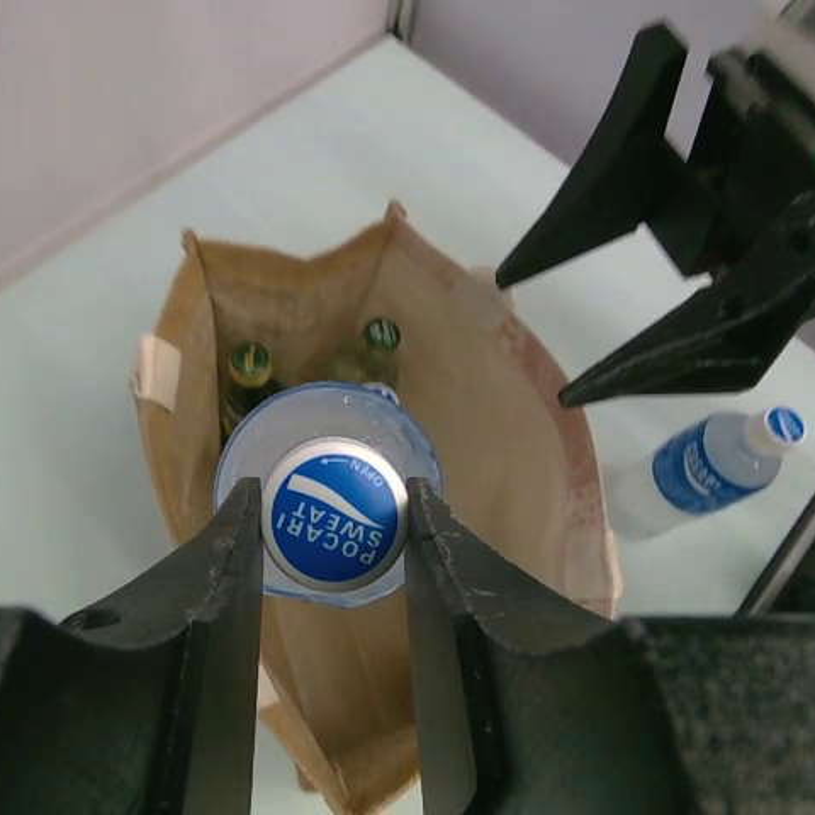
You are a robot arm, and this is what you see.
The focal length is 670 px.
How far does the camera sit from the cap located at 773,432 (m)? 0.430
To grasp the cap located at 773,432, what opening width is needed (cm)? 3.6
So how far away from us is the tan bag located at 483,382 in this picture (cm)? 45.4
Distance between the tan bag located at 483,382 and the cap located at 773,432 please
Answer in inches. 7.5
